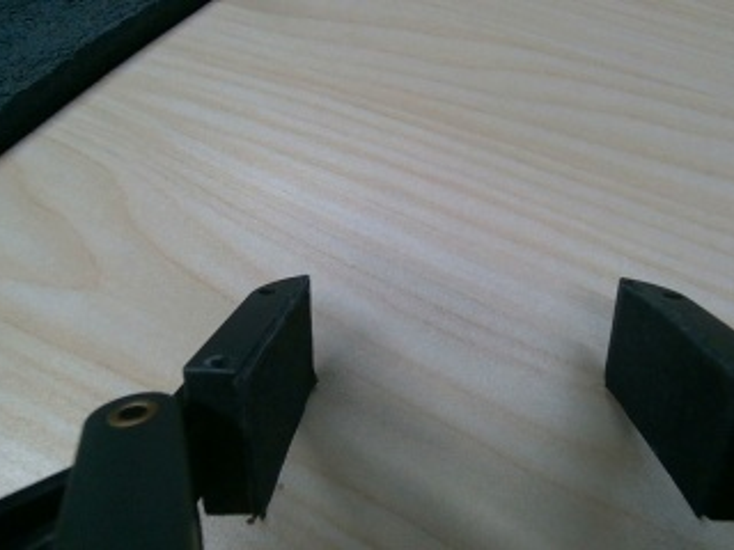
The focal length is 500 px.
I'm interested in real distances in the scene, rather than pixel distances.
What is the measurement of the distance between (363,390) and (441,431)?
0.72 inches

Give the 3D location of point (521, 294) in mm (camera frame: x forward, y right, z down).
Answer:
(114, 36, 5)

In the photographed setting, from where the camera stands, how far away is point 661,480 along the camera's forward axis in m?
0.091

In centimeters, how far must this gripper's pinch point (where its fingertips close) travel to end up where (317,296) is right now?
3.1

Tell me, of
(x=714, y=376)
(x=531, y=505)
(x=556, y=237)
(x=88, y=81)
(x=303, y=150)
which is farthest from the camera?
(x=88, y=81)

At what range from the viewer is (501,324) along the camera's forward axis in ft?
0.362

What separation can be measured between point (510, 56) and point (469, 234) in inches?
2.88

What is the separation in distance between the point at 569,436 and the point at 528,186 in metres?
0.065

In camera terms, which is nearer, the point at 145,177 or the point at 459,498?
the point at 459,498

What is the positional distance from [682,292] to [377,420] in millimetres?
77

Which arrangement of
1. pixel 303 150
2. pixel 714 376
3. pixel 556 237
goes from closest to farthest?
1. pixel 714 376
2. pixel 556 237
3. pixel 303 150

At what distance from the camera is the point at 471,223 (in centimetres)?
12.5

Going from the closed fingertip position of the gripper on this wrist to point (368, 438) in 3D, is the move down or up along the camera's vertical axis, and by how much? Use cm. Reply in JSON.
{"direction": "down", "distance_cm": 2.4}

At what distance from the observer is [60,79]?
160mm

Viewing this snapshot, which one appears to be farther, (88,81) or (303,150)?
(88,81)

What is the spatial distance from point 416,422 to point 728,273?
83 mm

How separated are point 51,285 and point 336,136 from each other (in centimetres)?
8.1

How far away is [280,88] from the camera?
15.7 cm

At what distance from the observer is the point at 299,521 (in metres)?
0.094

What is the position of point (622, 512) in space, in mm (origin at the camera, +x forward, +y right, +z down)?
(89, 48, 45)

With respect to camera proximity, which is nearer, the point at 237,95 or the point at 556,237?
the point at 556,237

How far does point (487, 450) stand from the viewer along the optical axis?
3.82 inches

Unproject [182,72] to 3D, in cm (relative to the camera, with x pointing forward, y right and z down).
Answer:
(16.4, -5.8, -6.5)

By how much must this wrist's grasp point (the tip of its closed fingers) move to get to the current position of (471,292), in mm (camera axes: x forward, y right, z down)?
(4, 6, -5)

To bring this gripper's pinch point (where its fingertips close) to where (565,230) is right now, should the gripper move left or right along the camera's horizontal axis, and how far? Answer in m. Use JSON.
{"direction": "right", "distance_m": 0.031}

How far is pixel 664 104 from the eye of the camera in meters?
0.143

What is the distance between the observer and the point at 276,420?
7.0cm
